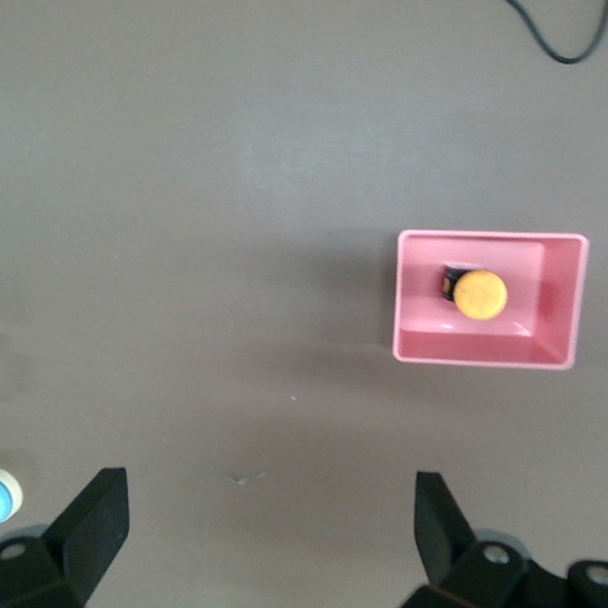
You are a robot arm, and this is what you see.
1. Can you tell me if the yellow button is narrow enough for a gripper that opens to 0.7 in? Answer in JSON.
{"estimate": false}
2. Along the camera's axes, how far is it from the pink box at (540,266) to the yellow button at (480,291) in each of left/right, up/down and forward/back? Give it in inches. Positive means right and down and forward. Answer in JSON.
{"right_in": -3.1, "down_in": 1.0, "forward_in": -2.6}
